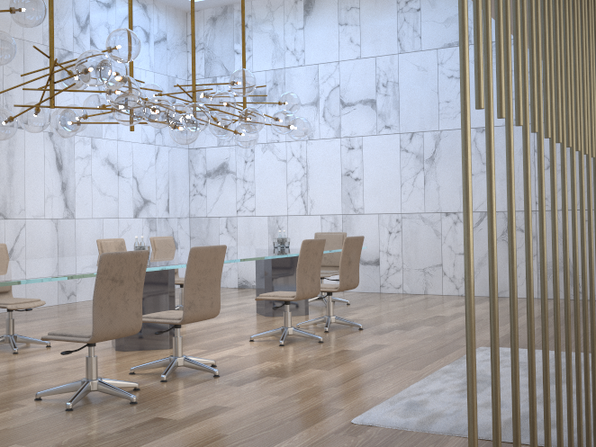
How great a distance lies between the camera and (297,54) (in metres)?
13.4

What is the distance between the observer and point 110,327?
5111mm

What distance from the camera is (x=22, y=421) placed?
4.71 m

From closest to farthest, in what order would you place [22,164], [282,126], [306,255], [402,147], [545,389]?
[545,389] → [306,255] → [282,126] → [22,164] → [402,147]

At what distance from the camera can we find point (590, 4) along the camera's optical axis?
4.05 metres

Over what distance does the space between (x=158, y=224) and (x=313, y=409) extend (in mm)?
8971

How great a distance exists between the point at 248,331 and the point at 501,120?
5.52 metres

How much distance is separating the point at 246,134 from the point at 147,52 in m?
5.47

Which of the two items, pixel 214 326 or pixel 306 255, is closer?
pixel 306 255

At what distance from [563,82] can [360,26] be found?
9.91m

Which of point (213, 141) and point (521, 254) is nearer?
point (521, 254)

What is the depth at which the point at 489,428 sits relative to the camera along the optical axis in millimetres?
4511

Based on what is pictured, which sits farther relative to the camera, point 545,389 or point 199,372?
point 199,372

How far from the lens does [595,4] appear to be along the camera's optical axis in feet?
14.0

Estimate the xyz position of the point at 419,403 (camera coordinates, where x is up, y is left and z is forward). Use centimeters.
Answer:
(-112, -76, 508)

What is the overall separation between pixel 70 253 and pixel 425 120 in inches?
226

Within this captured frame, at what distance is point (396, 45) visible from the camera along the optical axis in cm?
1258

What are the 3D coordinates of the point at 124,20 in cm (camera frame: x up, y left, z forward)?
(332, 283, 1278)

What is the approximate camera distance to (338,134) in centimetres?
1305

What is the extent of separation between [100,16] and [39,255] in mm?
3934

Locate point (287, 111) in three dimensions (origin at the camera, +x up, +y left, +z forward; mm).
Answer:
(1240, 117, 8851)

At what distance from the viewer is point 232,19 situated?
13.9 m

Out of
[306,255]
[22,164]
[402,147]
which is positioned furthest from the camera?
[402,147]
